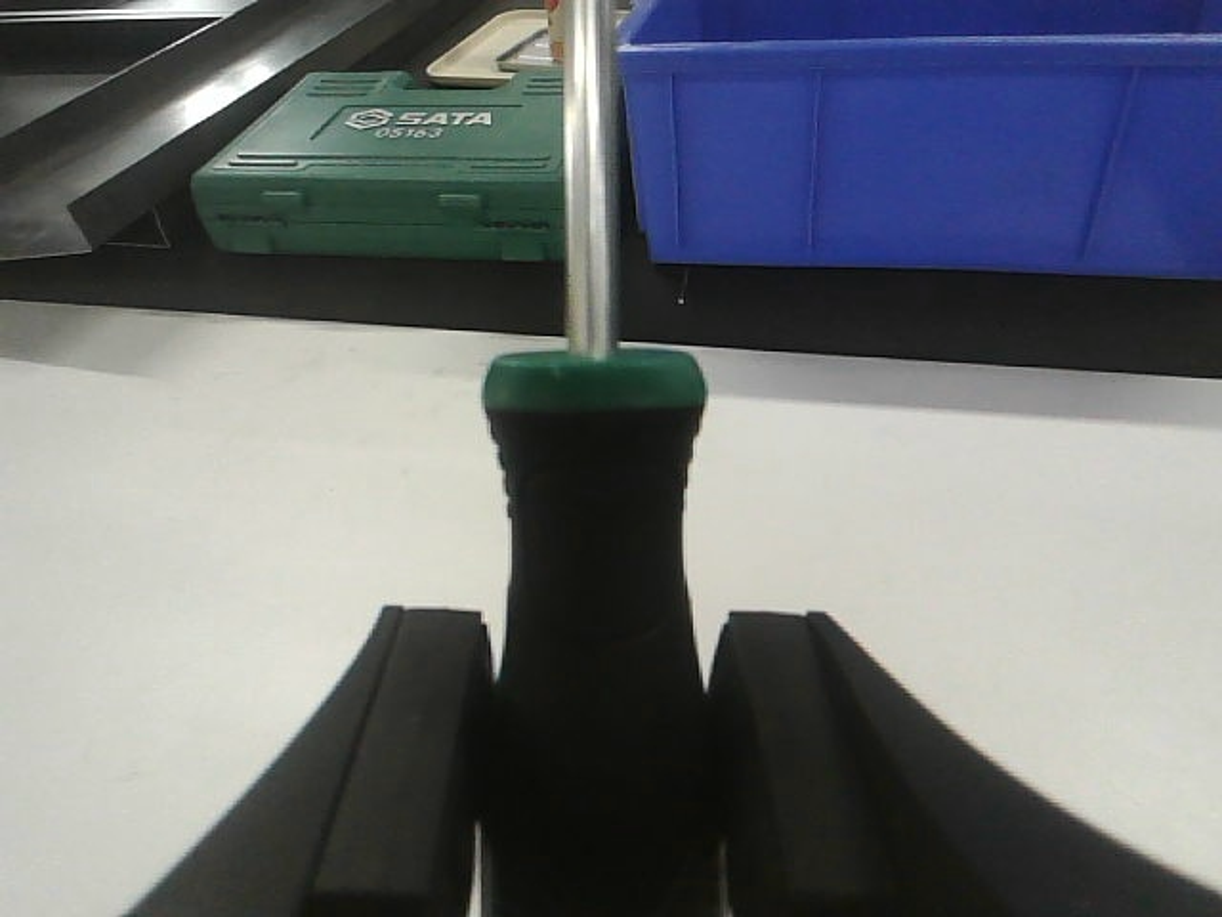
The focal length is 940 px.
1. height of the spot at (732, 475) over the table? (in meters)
It's 0.000 m up.
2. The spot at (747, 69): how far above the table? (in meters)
It's 0.198 m up.
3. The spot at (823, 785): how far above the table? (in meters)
Its height is 0.332 m.
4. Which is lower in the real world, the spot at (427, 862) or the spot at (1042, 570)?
It's the spot at (1042, 570).
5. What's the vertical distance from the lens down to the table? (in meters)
The camera is at 0.409 m.
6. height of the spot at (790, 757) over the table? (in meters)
Its height is 0.331 m.
